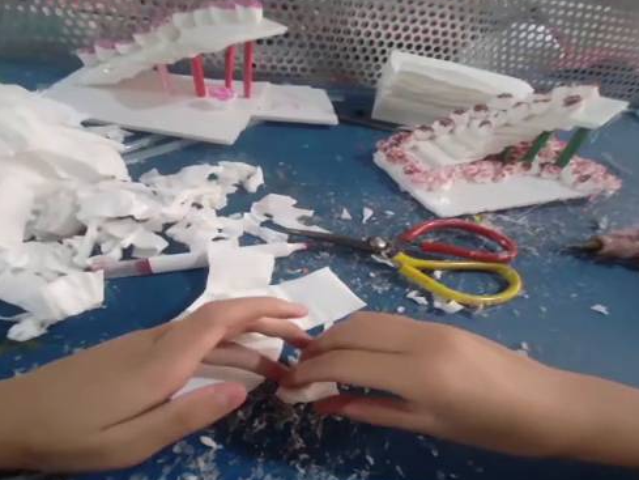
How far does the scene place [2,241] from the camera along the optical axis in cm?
22.1

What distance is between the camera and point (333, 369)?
159mm

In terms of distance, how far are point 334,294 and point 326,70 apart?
375 millimetres

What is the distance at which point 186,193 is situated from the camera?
0.967 ft

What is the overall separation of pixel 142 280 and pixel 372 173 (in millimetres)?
234

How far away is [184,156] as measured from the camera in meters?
0.355

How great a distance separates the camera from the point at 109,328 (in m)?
0.213

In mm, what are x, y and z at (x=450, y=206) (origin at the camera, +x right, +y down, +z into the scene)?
(105, -34, 345)

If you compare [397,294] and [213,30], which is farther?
[213,30]

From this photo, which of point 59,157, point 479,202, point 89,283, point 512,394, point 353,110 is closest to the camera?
point 512,394

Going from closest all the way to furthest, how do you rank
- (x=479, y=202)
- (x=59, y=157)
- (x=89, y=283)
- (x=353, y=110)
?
1. (x=89, y=283)
2. (x=59, y=157)
3. (x=479, y=202)
4. (x=353, y=110)

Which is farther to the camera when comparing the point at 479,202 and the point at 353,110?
the point at 353,110

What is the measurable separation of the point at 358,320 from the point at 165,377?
0.279 ft

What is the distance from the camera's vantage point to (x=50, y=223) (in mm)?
246

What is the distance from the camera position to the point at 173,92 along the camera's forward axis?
40.6 cm

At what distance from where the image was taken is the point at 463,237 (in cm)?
32.8

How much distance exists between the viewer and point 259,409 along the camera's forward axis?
0.189 m

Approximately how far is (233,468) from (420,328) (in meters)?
0.117

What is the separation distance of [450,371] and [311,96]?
0.412 m

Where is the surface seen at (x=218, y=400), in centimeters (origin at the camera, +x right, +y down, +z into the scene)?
(-3.6, 7.5, 13.7)

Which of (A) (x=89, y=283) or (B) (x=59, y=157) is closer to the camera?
(A) (x=89, y=283)

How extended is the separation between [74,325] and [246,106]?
0.299 meters

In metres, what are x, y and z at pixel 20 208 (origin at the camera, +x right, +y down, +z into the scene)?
(-0.173, -0.023, 0.241)
